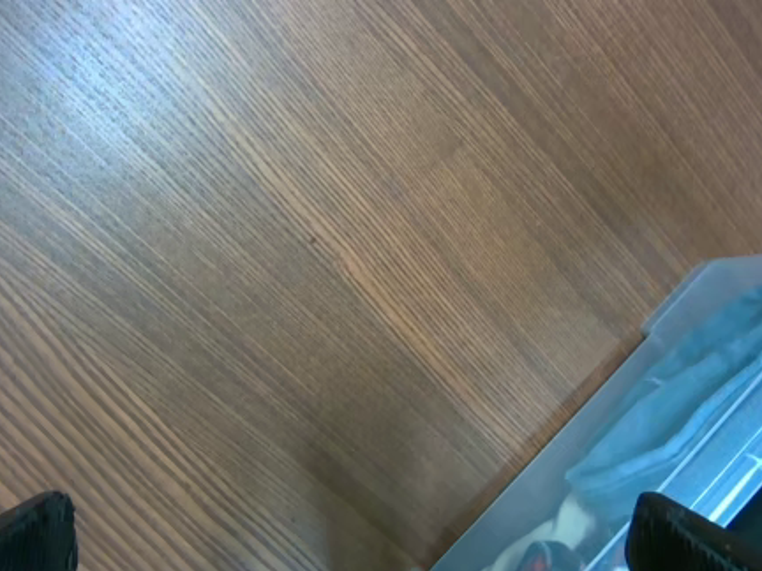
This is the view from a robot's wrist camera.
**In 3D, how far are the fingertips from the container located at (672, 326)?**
31.0 cm

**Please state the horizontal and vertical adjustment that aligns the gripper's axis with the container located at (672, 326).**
18.8 cm to the right and 8.1 cm down

